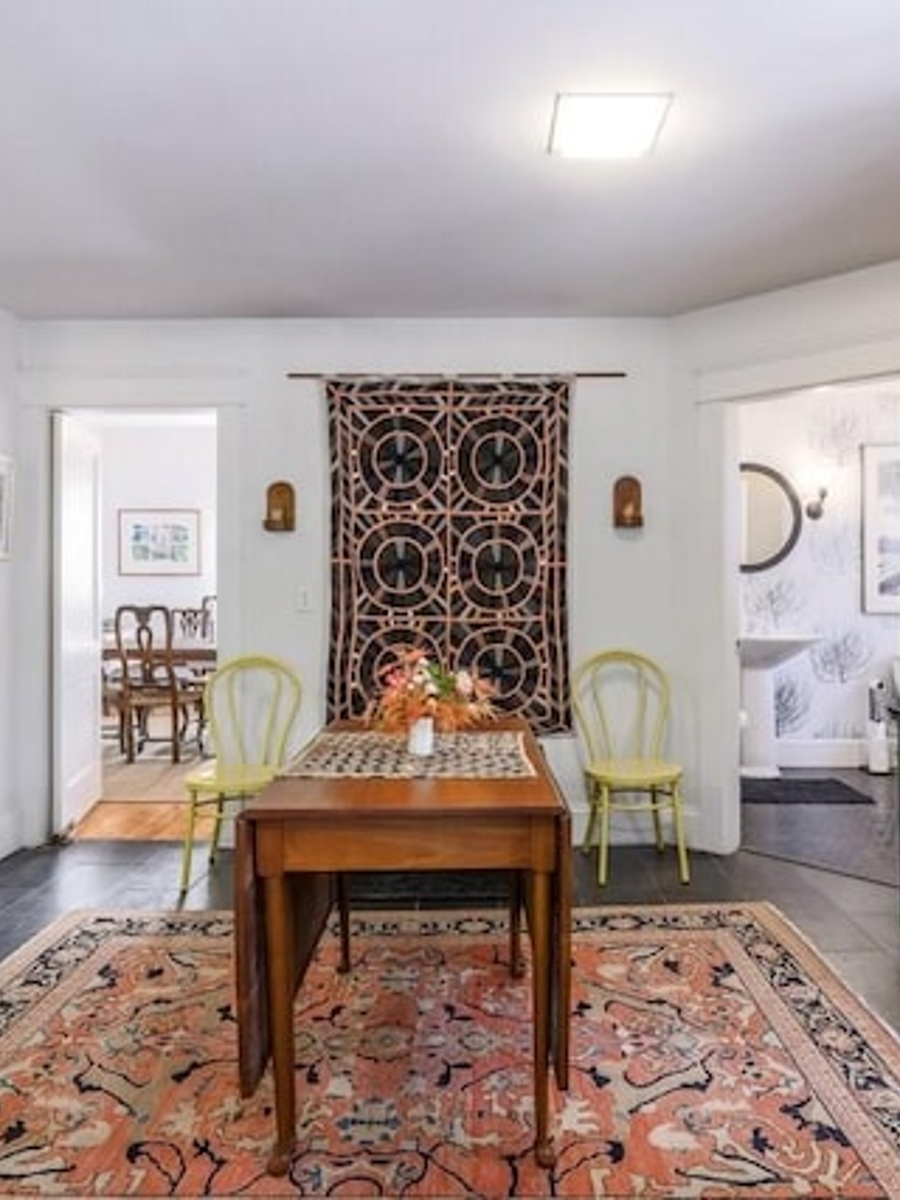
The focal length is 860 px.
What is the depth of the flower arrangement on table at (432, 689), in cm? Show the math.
Endpoints: (372, 709), (498, 709)
True size ≈ 35.1 cm
Size in the image = 498 − 372 = 126 px
Distance from the camera = focal length × true size ÷ size in the image = 860 × 35.1 ÷ 126 = 239.6 cm
